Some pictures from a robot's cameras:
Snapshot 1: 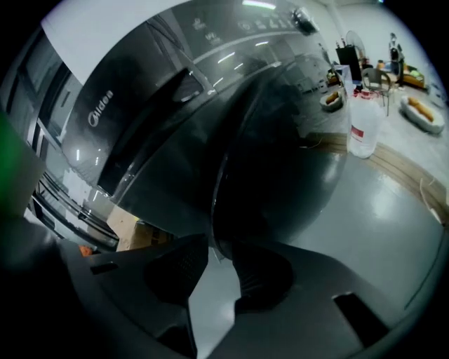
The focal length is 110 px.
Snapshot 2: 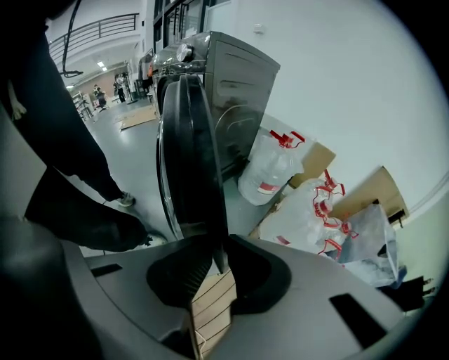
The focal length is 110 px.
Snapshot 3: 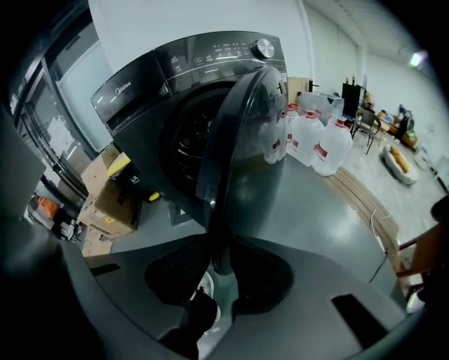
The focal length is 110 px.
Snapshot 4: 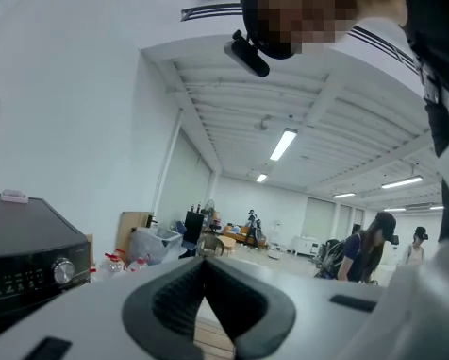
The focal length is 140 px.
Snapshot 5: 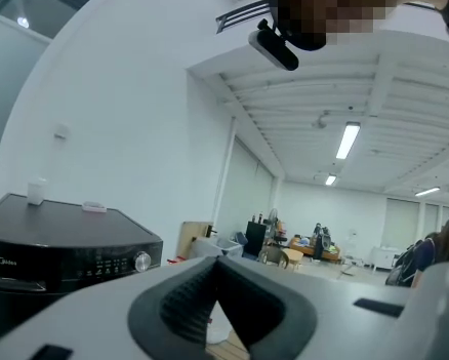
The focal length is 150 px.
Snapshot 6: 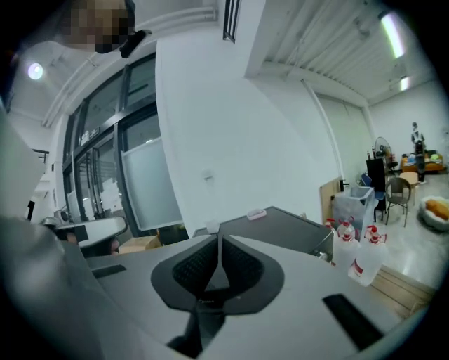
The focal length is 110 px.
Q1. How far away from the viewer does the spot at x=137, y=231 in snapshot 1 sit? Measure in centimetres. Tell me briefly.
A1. Somewhere near 70.3 centimetres.

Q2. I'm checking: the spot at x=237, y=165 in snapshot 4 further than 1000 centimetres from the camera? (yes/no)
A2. no

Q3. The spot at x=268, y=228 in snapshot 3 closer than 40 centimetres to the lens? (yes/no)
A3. no

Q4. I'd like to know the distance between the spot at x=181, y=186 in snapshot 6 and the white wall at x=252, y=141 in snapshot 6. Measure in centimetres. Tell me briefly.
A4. Roughly 86.5 centimetres in a straight line.

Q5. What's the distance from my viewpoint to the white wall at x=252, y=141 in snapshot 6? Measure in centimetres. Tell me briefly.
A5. Roughly 105.0 centimetres.

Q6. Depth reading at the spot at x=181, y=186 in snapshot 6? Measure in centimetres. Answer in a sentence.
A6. That's 100.5 centimetres.

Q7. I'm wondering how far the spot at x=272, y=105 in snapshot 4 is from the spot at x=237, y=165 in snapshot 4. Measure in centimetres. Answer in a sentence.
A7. That's roughly 324.1 centimetres.

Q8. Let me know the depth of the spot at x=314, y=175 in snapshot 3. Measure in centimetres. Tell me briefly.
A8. Roughly 75.7 centimetres.

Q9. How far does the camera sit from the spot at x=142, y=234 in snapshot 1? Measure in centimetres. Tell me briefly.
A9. Roughly 71.7 centimetres from the viewpoint.

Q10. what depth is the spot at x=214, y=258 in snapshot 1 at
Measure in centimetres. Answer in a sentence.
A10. I'd estimate 68.7 centimetres.

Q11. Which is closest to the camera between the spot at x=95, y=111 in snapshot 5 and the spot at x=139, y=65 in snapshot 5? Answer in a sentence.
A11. The spot at x=95, y=111 in snapshot 5 is in front.

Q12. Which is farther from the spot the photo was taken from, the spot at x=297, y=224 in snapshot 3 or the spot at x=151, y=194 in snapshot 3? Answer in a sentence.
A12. The spot at x=151, y=194 in snapshot 3 is the more distant one.

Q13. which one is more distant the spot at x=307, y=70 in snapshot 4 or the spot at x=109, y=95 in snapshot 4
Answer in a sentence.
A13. It would be the spot at x=307, y=70 in snapshot 4.

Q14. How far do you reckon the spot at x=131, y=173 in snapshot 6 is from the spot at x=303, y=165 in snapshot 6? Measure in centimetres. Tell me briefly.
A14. Somewhere around 229.9 centimetres.

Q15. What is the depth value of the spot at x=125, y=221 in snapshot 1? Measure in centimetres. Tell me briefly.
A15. Approximately 75.2 centimetres.

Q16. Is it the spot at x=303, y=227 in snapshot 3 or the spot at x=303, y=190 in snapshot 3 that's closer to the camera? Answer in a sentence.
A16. It's the spot at x=303, y=227 in snapshot 3.

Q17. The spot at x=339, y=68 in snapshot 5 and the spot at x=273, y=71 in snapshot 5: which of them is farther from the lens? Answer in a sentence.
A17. It's the spot at x=273, y=71 in snapshot 5.

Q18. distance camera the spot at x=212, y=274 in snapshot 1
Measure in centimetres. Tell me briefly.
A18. 61.6 centimetres.

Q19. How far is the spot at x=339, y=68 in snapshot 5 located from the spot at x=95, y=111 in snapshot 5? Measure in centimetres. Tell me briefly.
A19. Roughly 222.0 centimetres.

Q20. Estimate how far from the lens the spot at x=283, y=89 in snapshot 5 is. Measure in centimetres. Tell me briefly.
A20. 179.7 centimetres or so.

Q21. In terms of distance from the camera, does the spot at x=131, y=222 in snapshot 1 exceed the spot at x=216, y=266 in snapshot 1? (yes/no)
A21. yes

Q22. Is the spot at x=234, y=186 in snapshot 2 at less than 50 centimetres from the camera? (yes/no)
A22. no

